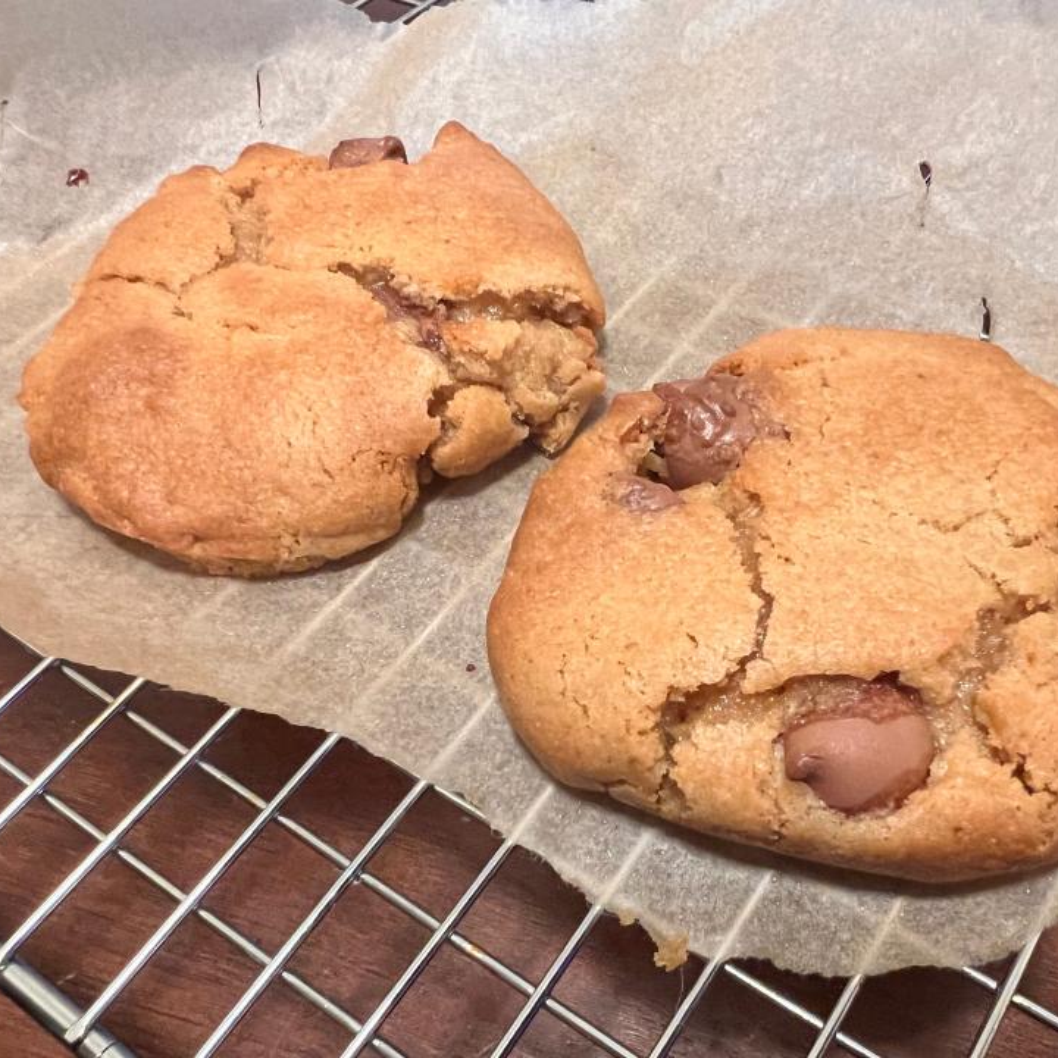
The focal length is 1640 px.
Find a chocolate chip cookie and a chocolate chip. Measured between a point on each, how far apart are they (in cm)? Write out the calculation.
Chocolate chip cookie: at (858, 607), depth ≈ 20.2 cm
Chocolate chip: at (861, 750), depth ≈ 19.3 cm
Offset across the image ≈ 1.6 cm
Depth offset = 20.2 − 19.3 = 0.9 cm
Distance = √(offset across the image² + depth offset²) = √(1.6² + 0.9²) = 1.8 cm
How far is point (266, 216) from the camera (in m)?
0.25
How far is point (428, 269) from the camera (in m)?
0.24
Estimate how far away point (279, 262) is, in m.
0.24
